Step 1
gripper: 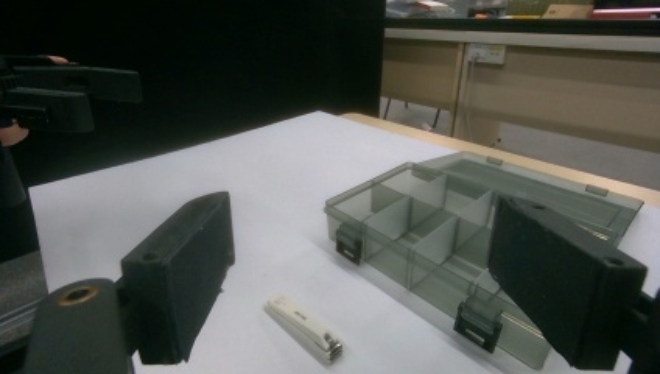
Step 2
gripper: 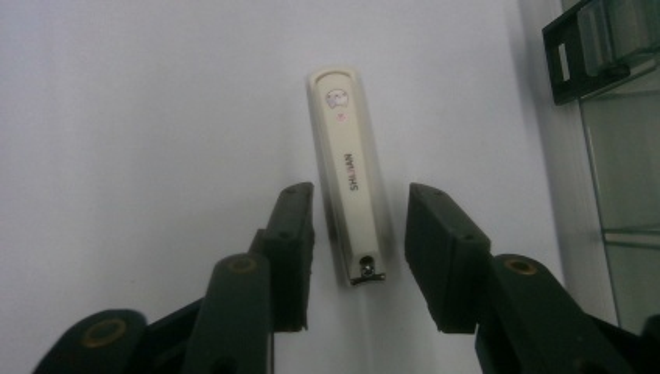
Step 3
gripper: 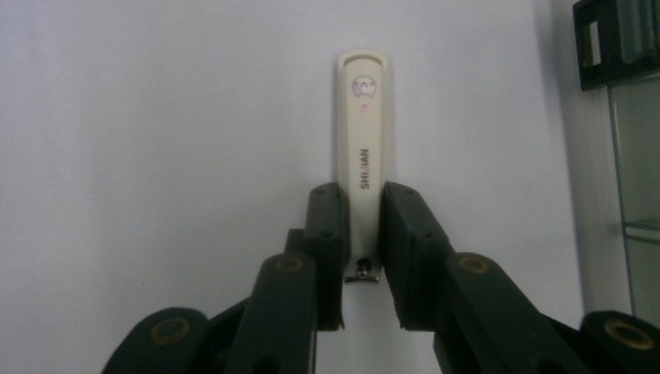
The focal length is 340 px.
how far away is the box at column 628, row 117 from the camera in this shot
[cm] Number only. 10.2
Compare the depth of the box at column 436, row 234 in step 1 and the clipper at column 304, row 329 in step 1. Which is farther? box
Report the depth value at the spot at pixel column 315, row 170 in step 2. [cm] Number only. 11.4
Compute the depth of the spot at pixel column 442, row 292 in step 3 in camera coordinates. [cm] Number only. 6.5
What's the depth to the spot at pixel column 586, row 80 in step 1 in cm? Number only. 132.7
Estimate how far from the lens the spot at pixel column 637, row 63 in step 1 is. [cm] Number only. 119.9
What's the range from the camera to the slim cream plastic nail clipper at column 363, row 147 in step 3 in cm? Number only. 8.5
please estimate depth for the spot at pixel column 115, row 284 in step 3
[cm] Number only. 10.9
